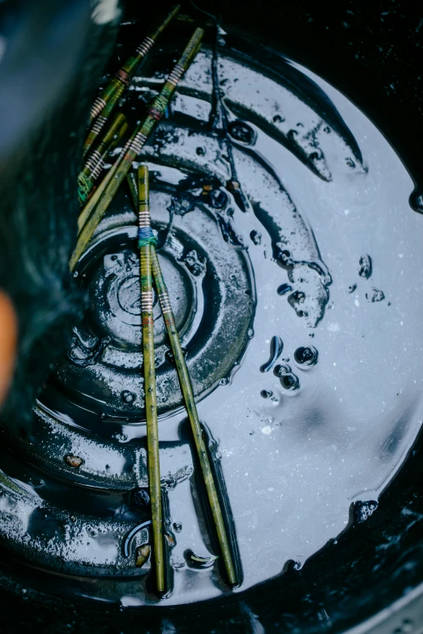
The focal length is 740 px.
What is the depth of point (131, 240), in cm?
41.5
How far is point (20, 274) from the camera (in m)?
0.344
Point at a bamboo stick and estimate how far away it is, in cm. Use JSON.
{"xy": [151, 372], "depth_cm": 38.4}
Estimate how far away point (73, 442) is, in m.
0.399
